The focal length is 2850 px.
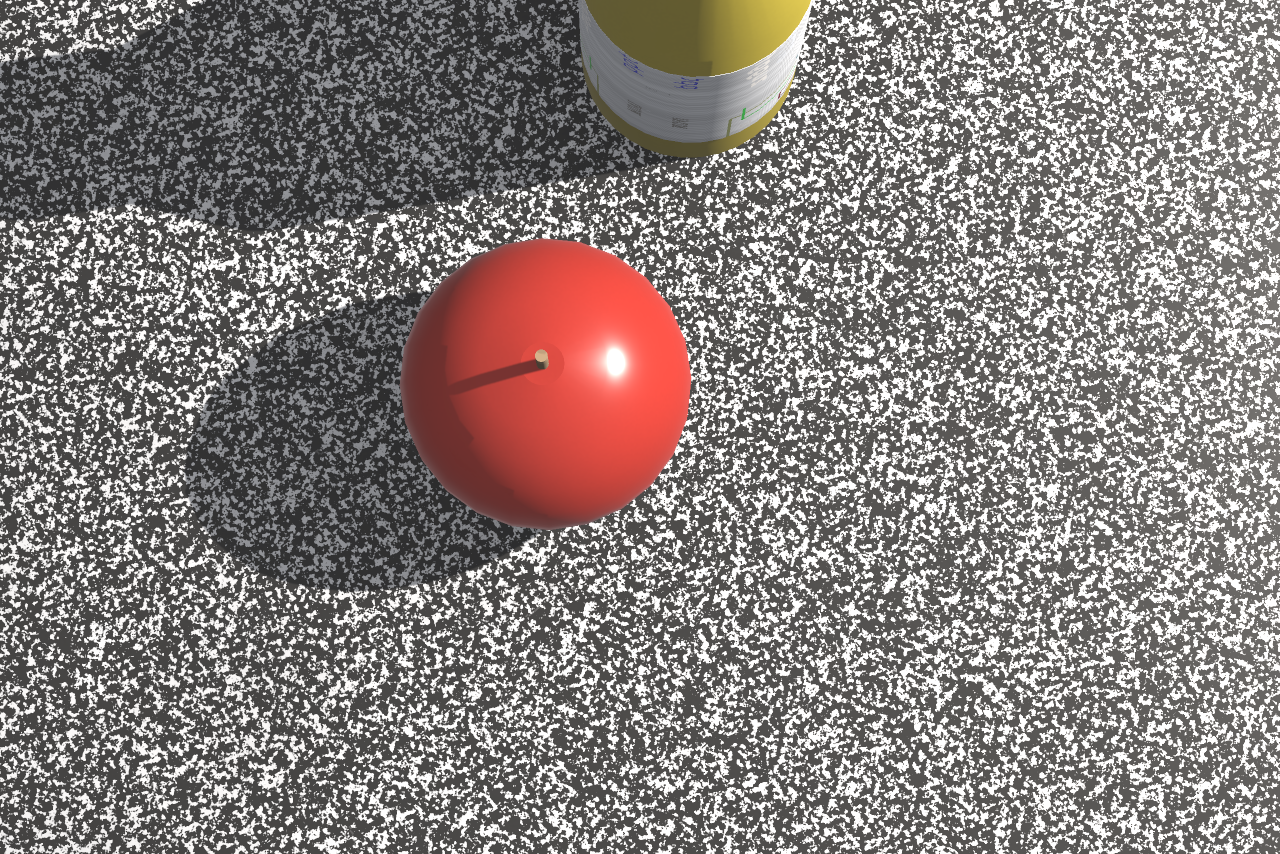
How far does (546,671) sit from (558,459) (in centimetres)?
6.6

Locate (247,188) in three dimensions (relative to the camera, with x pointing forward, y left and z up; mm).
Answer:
(639, 88, 53)

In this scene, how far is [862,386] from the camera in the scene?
634 mm

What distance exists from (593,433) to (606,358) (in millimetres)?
15

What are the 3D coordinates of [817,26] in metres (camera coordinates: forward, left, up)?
(0.645, -0.040, 0.091)

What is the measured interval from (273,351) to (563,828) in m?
0.12

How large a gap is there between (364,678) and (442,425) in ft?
0.23

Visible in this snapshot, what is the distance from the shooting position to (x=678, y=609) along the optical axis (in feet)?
2.06

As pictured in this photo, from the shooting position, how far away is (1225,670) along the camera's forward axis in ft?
2.06

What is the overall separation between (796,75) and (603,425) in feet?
0.36

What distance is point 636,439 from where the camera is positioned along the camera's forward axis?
585 millimetres

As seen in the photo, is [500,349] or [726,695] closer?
[500,349]

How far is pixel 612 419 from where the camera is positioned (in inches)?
22.83

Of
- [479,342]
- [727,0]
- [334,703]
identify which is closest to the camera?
[727,0]

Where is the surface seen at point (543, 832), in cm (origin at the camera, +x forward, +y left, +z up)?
(62.1, 2.1, -8.8)

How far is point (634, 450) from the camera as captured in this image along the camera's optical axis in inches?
23.04

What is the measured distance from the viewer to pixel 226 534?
62.9 cm

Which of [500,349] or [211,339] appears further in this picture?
[211,339]

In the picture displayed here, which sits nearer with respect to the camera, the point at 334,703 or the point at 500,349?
the point at 500,349

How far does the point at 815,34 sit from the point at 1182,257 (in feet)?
0.32

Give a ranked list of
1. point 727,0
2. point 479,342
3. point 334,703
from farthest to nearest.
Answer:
point 334,703 → point 479,342 → point 727,0

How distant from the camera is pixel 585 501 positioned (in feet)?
1.93

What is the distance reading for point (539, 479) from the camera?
22.92 inches
